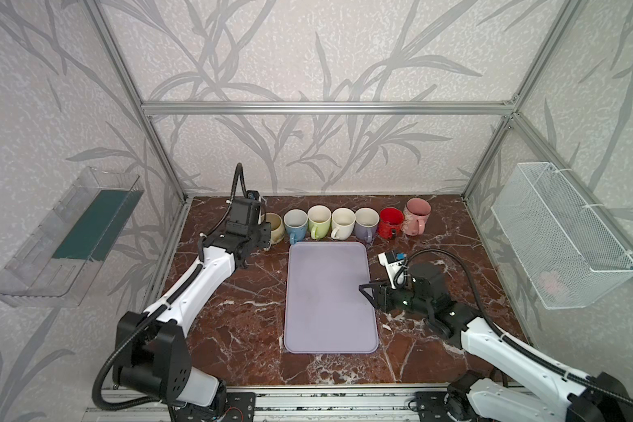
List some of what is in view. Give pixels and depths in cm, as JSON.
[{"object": "white mug", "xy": [343, 219], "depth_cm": 107.6}, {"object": "blue mug", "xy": [295, 220], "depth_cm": 105.5}, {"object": "lavender mug", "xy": [367, 219], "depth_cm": 107.9}, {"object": "aluminium cage frame", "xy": [149, 108], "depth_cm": 95.9}]
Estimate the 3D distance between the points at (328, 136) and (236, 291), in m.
0.62
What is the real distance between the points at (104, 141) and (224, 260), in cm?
57.1
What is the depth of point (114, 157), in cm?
87.4
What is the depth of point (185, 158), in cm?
113.6
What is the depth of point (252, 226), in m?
0.68
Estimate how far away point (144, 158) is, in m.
1.02
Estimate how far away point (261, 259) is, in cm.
104.5
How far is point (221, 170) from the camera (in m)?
1.19
